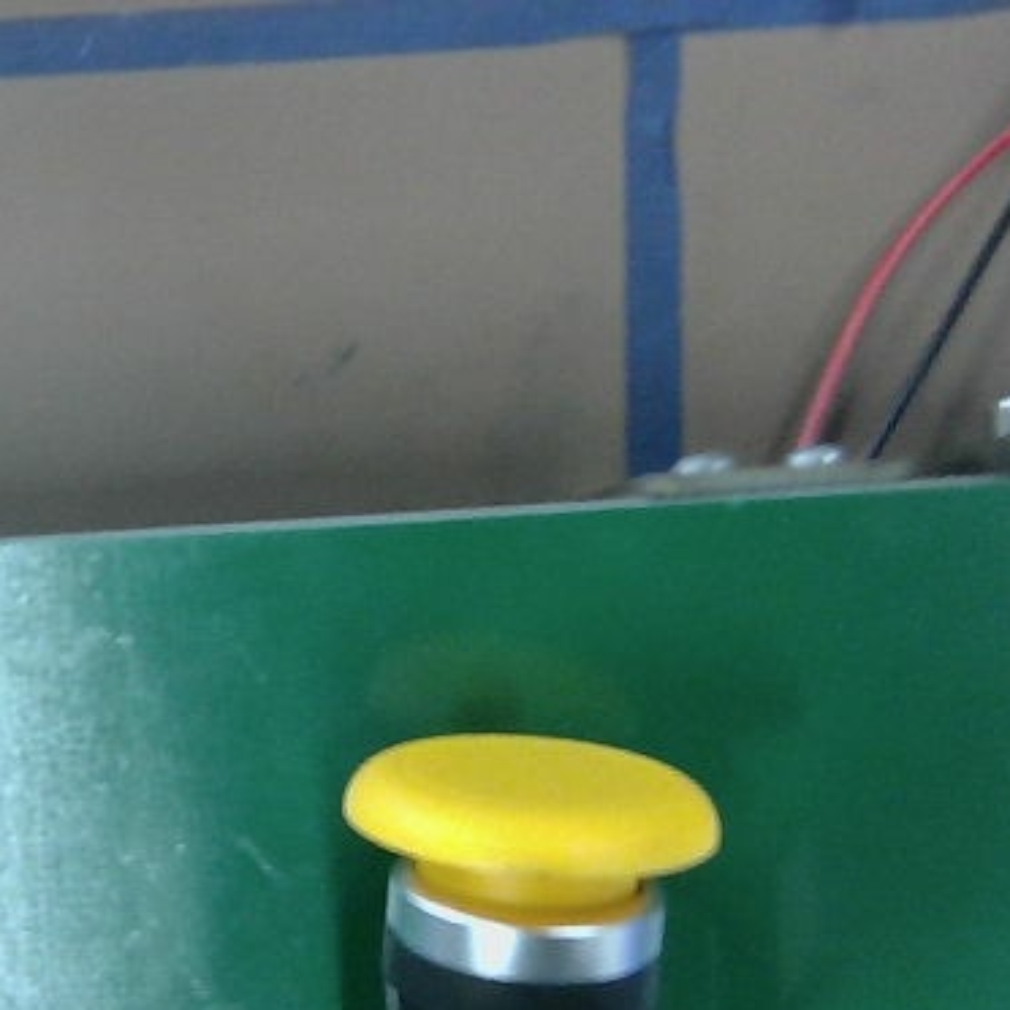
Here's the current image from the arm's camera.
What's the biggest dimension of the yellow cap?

roughly 4.1 cm

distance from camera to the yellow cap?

roughly 13.6 cm

